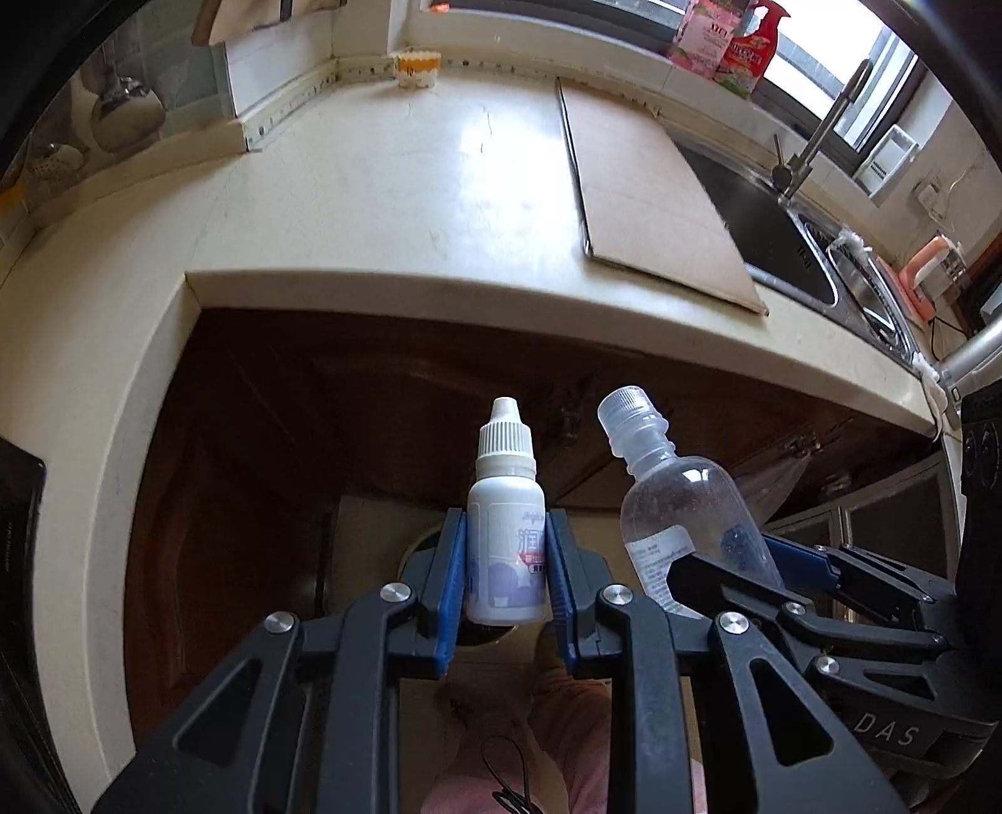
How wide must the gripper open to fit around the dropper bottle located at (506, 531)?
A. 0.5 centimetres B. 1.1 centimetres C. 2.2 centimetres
C.
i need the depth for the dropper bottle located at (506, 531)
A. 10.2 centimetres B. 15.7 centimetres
A.
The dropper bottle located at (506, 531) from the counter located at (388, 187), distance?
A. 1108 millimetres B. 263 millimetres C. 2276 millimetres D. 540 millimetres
B.
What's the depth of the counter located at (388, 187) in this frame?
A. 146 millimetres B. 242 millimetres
B.
